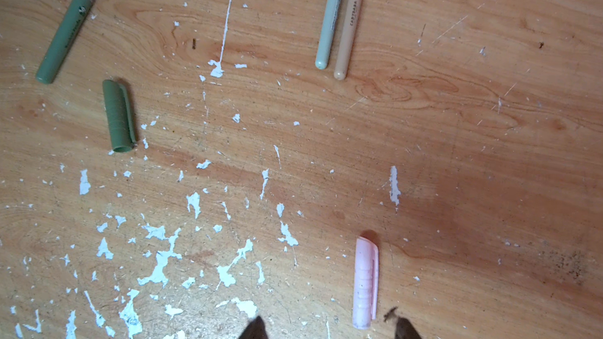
To put a marker next to the dark green pen cap at [119, 116] on the side farthest from the pale pink pen cap at [364, 283], should it go on the right or left of the dark green pen cap at [119, 116] in the photo? left
After rotating this photo by 360 degrees, is the pale pink pen cap at [364, 283] to the right or left of the dark green pen cap at [119, 116]? right
